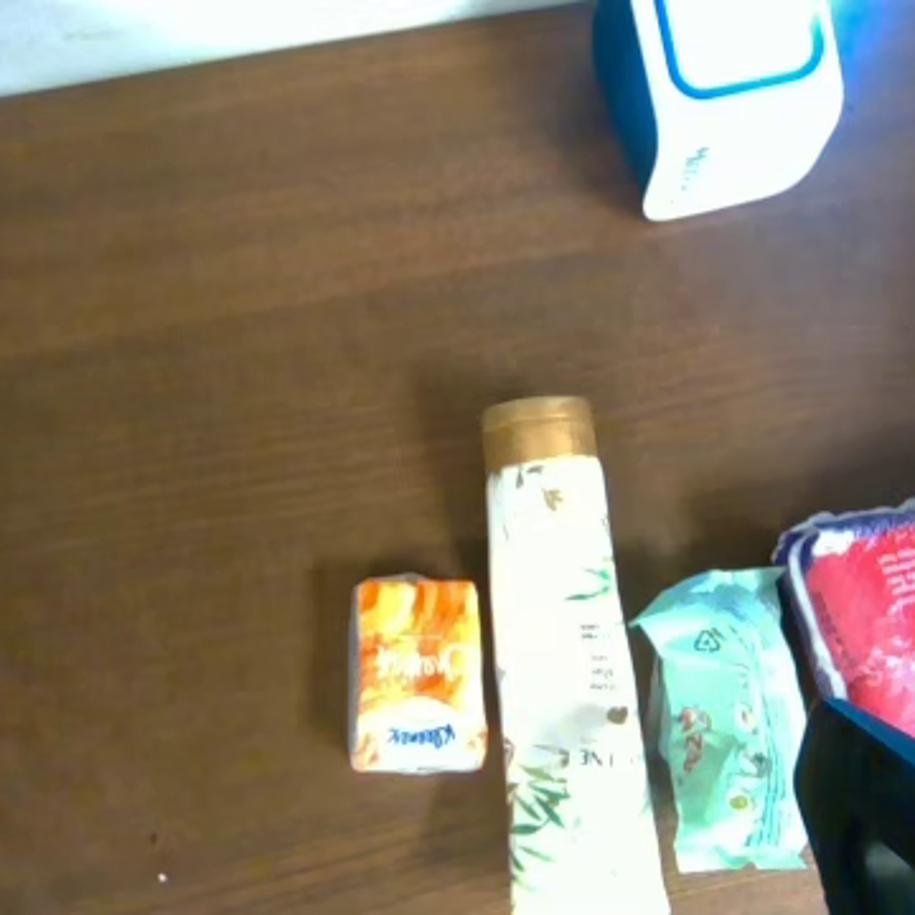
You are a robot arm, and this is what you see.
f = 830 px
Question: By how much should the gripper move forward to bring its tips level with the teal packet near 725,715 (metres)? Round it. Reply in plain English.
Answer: 0.17 meters from the fingertips.

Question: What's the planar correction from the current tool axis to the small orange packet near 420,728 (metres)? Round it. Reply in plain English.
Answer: Move the gripper 0.01 meters to the right and 0.17 meters down.

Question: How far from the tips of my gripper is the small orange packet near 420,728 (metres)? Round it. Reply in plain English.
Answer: About 0.25 meters.

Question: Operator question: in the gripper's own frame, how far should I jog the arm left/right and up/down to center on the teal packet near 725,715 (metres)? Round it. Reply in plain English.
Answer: The alignment correction needed for the teal packet near 725,715 in the gripper's own frame is 0.13 meters to the right and 0.15 meters down.

